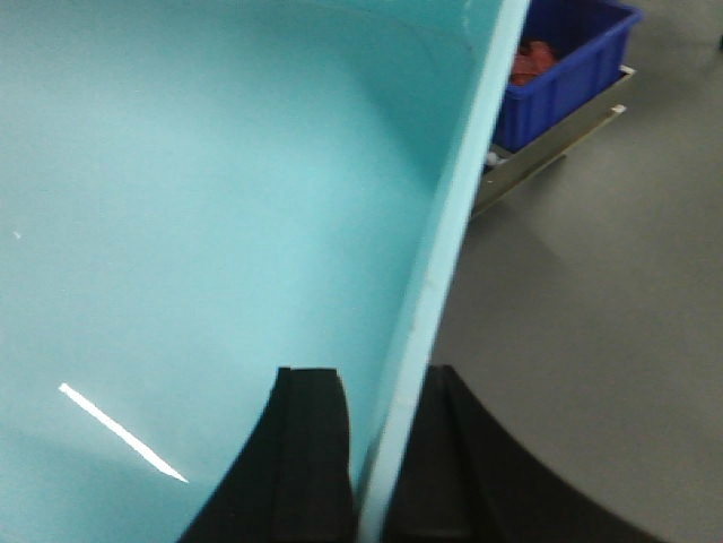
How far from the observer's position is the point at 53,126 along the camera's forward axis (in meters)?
0.213

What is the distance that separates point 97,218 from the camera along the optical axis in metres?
0.206

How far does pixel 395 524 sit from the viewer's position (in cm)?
7.7

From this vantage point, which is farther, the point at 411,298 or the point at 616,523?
the point at 411,298

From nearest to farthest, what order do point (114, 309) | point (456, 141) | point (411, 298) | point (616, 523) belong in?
point (616, 523) → point (411, 298) → point (456, 141) → point (114, 309)

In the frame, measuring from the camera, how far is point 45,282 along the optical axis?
0.673 ft

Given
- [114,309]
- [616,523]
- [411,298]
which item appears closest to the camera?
[616,523]

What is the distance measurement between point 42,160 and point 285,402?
168mm

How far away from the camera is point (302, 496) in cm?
7.7

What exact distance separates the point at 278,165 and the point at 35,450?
0.127m

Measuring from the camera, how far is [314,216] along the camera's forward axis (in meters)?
0.205

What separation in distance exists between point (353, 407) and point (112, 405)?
8.2 centimetres

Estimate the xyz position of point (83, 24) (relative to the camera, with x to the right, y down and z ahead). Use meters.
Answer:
(-0.111, -0.091, 0.222)

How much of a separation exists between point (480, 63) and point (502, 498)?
15.2cm

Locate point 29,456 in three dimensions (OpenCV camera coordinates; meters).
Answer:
(-0.111, 0.068, 0.186)

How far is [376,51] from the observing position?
0.709ft

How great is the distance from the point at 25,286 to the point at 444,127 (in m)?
0.168

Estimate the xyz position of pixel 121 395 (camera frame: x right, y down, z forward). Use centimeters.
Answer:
(-8.2, 4.8, 19.0)

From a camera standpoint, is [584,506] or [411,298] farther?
[411,298]

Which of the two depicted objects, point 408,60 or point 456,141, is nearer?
point 456,141

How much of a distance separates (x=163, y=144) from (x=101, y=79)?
0.122 feet

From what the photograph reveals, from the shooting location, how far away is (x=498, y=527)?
0.065 m

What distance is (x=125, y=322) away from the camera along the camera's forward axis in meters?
0.200
